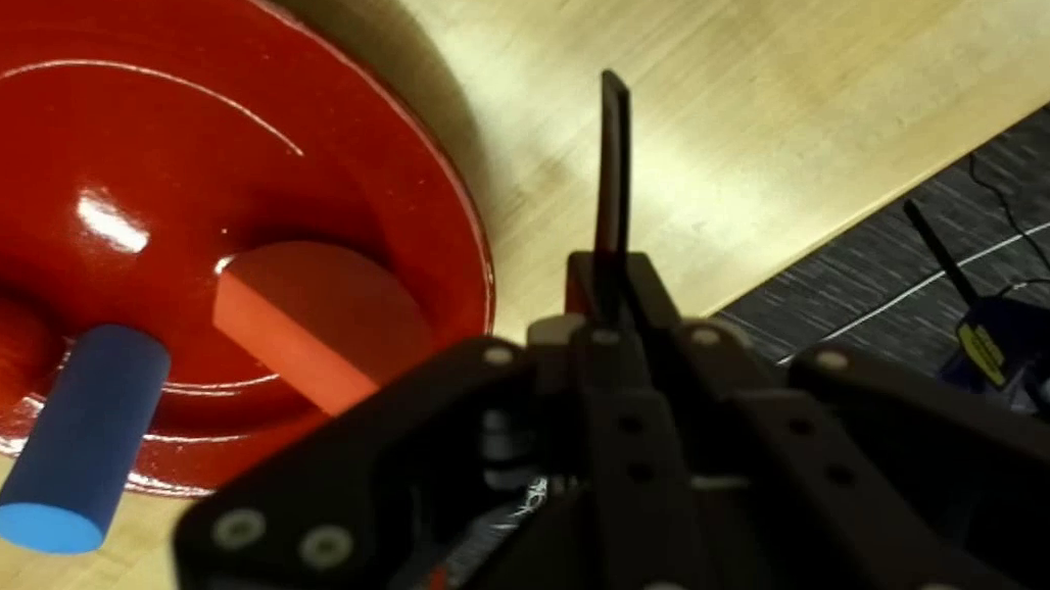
To drag the red plate at 122,132 toward the centre of the photo, which way should it be pulled, right or left?
[a] left
[b] right

b

After a horizontal flip of this frame, like a selfie preview, where would the blue cylinder at 90,428 appear: right or left?
[a] right
[b] left

a

